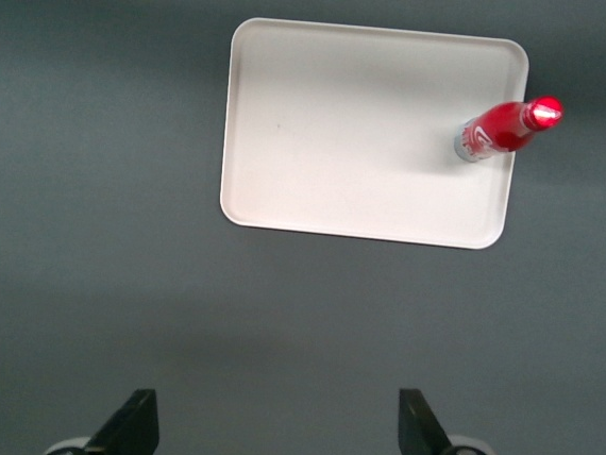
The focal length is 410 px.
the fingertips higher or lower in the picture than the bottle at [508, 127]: lower
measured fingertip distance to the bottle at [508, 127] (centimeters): 36.5
